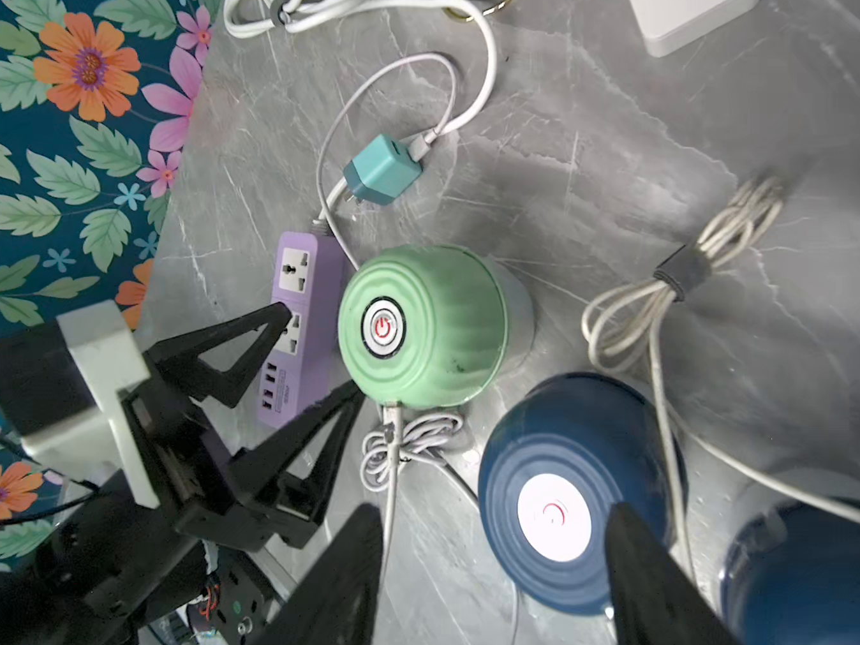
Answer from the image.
the teal adapter seen at x=382, y=171 physical width = 5.2 centimeters
depth to the teal adapter seen at x=382, y=171 = 32.2 centimeters
